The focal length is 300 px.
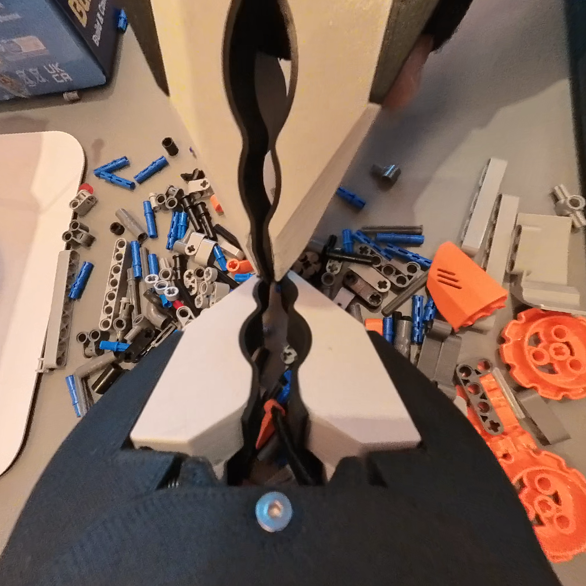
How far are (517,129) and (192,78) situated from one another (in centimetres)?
17.7

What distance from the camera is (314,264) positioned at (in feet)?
0.521

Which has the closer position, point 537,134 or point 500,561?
point 500,561

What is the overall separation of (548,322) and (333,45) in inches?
5.62

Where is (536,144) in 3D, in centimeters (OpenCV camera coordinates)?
(12.9, -7.8, 17.0)

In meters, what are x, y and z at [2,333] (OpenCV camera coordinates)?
(-0.177, 0.025, 0.169)

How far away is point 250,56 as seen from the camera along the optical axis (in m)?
0.087

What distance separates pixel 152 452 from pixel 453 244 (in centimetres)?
15.2

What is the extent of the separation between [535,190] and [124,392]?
0.675 feet

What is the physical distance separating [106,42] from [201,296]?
199 millimetres

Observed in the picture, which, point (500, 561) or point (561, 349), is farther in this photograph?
point (561, 349)

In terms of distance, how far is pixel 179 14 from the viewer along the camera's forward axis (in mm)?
75

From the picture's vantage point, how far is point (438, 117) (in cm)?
18.0

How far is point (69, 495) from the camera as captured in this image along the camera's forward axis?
0.166 ft

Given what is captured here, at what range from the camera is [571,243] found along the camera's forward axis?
155 mm

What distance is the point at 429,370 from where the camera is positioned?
139 millimetres

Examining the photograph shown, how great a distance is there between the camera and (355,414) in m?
0.069

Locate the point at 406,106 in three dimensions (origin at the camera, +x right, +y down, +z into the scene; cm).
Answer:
(6.6, -10.8, 18.4)

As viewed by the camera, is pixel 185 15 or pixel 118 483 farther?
pixel 185 15

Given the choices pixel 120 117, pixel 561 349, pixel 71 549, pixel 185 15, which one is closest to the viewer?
pixel 71 549

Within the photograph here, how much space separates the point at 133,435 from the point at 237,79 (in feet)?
0.307

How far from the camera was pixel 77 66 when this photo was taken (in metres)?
0.197

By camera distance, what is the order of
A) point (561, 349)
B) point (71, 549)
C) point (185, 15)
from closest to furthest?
point (71, 549) → point (185, 15) → point (561, 349)
